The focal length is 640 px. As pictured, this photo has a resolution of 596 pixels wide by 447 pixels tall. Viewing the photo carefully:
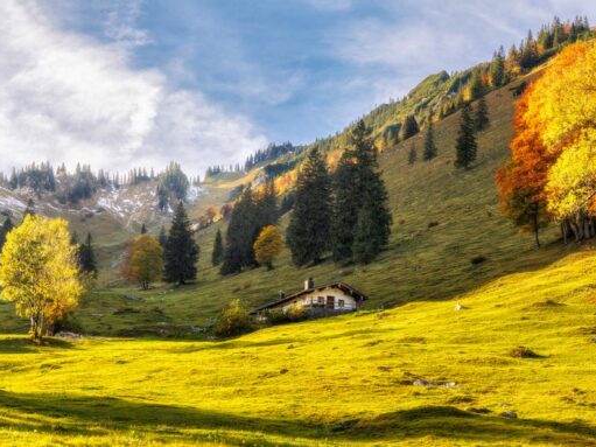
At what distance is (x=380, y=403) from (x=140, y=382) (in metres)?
16.6

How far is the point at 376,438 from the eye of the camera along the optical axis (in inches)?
967

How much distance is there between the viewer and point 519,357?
129 ft

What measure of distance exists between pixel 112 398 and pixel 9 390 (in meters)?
7.38

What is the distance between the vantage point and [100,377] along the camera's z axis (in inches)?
1638

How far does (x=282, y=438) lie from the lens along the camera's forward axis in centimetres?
2271

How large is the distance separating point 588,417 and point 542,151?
55143 mm

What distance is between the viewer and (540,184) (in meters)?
76.9

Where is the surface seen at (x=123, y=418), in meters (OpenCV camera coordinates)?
(-7.50, 8.33, 26.56)

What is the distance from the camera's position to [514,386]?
3290 cm

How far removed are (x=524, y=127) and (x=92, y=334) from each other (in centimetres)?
5830

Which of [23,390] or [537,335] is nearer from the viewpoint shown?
[23,390]

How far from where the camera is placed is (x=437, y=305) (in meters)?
65.7

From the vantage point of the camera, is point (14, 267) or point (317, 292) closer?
point (14, 267)

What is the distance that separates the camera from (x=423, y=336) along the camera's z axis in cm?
4890

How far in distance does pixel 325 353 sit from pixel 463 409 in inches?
767

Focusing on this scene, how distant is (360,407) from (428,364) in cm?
1108

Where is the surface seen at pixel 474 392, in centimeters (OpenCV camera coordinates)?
(840, 820, 3208)

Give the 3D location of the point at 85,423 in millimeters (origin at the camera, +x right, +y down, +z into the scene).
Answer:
(-8253, 7748, 23953)

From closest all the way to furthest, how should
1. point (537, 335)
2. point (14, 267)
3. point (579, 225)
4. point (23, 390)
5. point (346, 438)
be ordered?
1. point (346, 438)
2. point (23, 390)
3. point (537, 335)
4. point (14, 267)
5. point (579, 225)

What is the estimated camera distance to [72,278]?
6782 centimetres

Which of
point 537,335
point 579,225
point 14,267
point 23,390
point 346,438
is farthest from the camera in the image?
point 579,225

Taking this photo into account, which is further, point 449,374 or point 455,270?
point 455,270
